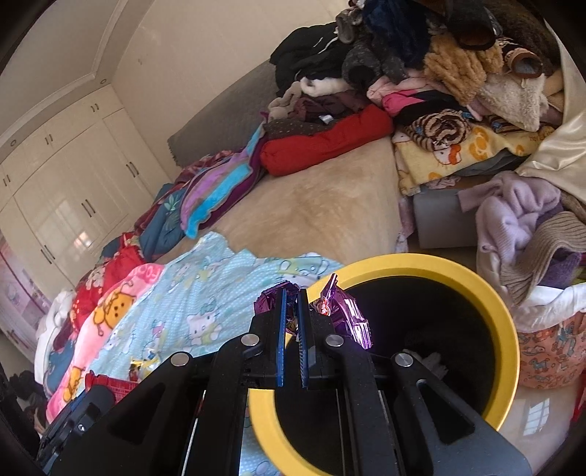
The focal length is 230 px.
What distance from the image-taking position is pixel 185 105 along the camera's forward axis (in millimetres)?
1801

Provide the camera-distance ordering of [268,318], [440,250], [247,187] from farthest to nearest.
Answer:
[247,187]
[440,250]
[268,318]

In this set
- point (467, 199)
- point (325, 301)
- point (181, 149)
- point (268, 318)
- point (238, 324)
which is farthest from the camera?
point (181, 149)

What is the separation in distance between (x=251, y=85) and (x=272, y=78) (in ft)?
0.595

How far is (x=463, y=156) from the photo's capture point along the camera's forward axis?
0.495 m

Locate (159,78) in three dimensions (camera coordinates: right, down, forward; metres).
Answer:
(-1.411, -1.744, 1.624)

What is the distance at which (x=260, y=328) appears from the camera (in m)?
0.088

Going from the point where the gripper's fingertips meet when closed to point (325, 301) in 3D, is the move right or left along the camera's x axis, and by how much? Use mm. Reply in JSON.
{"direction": "right", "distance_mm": 20}

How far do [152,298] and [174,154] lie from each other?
205.6cm

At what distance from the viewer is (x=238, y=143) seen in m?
1.579

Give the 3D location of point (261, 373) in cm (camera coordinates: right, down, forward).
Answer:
(-1.0, 4.5, 6.6)

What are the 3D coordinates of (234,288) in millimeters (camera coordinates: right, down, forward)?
(-98, 83, 376)

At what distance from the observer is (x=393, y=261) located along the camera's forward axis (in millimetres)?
248

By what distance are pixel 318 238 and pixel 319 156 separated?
41.2 centimetres

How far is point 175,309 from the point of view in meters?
0.448

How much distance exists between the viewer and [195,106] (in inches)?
69.59

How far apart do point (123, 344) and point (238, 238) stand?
47.2 centimetres

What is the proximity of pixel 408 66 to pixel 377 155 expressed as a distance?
320 millimetres

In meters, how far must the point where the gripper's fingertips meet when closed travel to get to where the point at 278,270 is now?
0.239

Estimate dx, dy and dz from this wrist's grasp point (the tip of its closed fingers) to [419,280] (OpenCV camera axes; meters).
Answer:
(0.150, 0.011, 0.101)

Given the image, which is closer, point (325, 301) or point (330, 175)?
point (325, 301)

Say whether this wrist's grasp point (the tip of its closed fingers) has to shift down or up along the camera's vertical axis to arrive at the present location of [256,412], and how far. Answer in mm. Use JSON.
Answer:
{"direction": "down", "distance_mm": 132}

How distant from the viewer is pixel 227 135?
62.60 inches

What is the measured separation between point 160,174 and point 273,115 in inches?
101.77

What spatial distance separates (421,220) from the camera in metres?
0.666

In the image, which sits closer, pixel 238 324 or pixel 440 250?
pixel 238 324

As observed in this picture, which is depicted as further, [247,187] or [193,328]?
[247,187]
